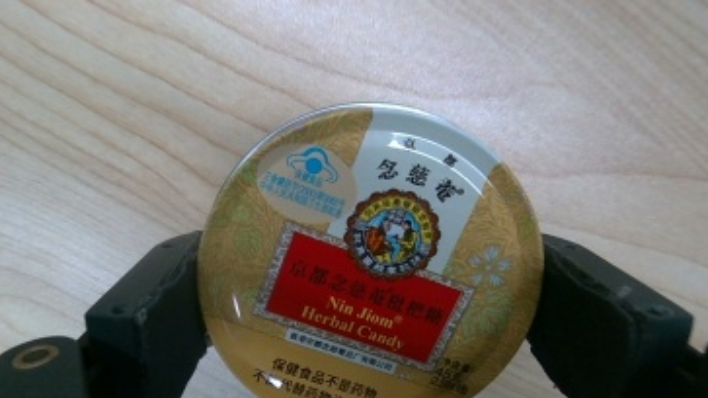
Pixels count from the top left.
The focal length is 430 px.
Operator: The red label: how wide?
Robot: 1.2 centimeters
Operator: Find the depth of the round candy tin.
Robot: 7.2 centimeters
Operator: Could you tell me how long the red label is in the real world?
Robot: 3.1 centimeters
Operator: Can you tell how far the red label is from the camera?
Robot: 7.5 centimeters
